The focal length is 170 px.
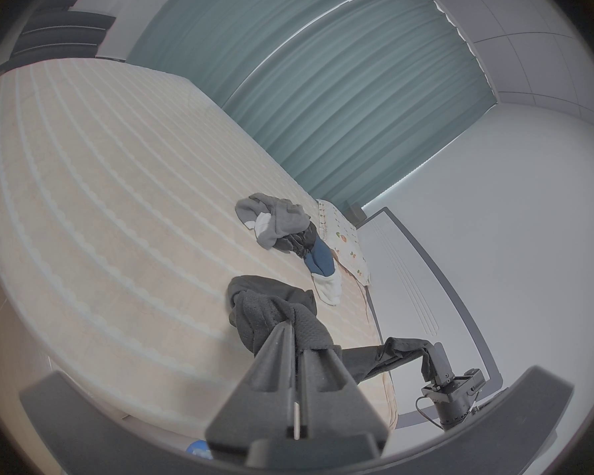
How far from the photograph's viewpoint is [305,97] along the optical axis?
48.83 inches

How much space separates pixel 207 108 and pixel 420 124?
6.011 feet

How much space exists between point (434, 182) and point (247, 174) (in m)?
1.461

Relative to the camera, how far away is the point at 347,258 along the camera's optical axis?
37.66 inches

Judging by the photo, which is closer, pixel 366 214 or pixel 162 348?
pixel 162 348

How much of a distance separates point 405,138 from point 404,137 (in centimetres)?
1.3

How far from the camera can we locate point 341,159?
154.6 cm

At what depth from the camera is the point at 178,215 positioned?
0.338m

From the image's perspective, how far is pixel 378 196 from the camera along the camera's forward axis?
1.691 metres

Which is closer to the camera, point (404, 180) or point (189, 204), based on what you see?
point (189, 204)

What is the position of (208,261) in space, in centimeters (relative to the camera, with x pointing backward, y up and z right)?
(-34.2, -5.1, -18.9)

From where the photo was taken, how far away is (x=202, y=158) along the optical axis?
52.8 cm

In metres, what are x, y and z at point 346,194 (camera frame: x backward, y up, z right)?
(-1.767, 0.460, 0.525)

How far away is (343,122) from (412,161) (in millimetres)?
820

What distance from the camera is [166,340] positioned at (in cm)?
19.4

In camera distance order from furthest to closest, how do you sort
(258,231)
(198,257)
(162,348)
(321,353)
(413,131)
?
(413,131)
(258,231)
(198,257)
(162,348)
(321,353)

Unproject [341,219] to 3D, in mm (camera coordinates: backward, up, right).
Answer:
(-1313, 140, 345)

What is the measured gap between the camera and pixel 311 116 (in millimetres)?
1331

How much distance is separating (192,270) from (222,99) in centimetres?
171.1

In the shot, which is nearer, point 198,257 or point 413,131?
point 198,257

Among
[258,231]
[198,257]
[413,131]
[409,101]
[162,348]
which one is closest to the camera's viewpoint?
[162,348]

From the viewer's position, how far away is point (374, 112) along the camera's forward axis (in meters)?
1.259

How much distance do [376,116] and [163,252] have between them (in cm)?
179.6
